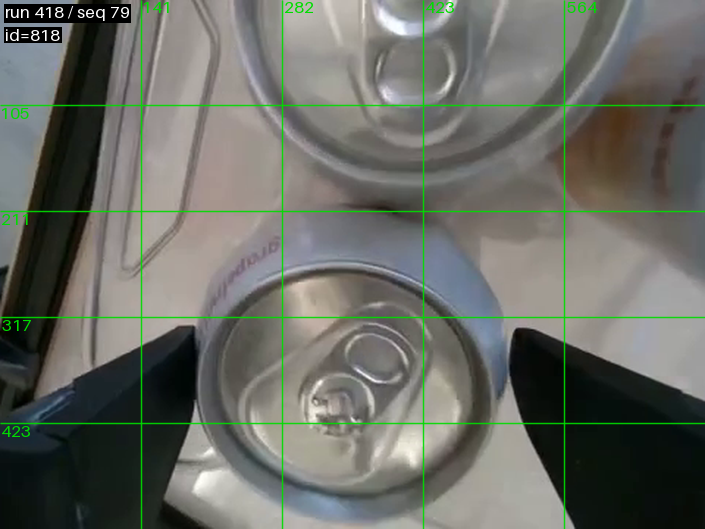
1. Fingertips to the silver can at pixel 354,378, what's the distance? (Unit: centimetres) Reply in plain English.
Straight-line range from the fingertips to the silver can at pixel 354,378: 1.7 centimetres.
